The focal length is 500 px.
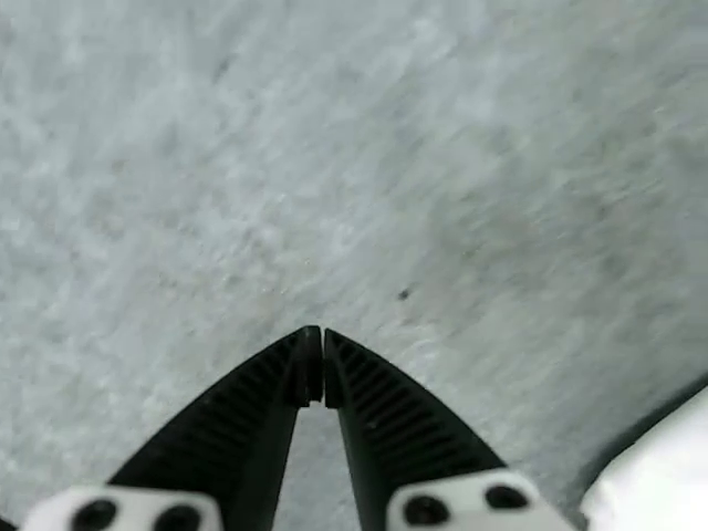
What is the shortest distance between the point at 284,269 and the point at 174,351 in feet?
0.183

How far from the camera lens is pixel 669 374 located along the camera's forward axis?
198 mm

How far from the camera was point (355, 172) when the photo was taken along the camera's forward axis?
16.4cm

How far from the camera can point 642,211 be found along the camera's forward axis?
171 millimetres

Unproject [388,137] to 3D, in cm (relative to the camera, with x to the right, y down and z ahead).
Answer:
(1.5, -3.9, 15.9)

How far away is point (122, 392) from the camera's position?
20.1 centimetres

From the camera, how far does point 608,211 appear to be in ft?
0.560

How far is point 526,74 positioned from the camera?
153 millimetres

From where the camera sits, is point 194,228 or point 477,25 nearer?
point 477,25

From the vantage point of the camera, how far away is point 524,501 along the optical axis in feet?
0.247

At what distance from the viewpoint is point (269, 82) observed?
0.153 metres

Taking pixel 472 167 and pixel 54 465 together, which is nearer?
pixel 472 167

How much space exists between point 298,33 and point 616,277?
13.7 centimetres

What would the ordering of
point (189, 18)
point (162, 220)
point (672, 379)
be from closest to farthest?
1. point (189, 18)
2. point (162, 220)
3. point (672, 379)

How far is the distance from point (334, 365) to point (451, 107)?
0.292 feet

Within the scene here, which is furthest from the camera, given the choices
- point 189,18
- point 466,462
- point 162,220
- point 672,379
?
point 672,379

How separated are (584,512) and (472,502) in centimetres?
17.5

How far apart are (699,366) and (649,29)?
0.426 feet

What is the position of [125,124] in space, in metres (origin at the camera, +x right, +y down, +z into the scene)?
(-0.067, -0.043, 0.158)

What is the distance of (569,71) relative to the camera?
15.2 cm

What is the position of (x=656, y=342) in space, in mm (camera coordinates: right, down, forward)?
(120, 31, 192)

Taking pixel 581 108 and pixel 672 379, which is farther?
pixel 672 379

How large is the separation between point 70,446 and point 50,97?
0.143 meters
